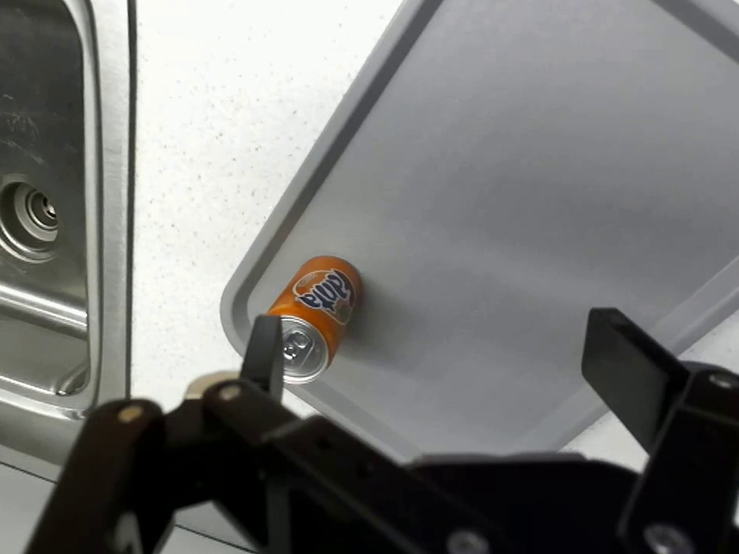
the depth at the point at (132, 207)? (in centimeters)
47.8 centimeters
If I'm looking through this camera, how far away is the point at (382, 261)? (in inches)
18.2 inches
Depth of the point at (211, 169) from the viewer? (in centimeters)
45.5 centimeters
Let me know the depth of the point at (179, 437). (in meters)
0.109 meters
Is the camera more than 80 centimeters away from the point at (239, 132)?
No
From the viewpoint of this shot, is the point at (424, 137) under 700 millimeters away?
Yes
